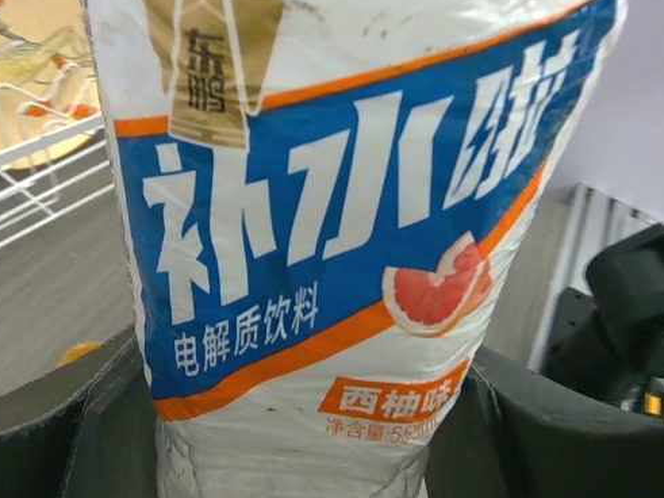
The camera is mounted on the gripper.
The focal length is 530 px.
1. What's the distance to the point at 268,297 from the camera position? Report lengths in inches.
2.9 in from the camera.
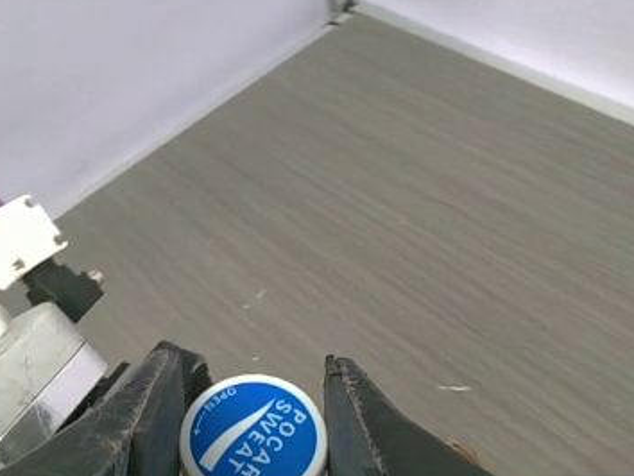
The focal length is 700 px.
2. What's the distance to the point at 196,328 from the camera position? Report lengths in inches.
23.5 in from the camera.
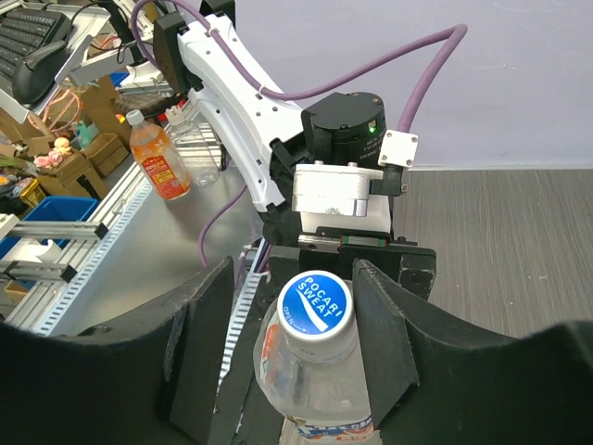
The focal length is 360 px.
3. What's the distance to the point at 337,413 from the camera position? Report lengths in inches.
6.4 in from the camera.
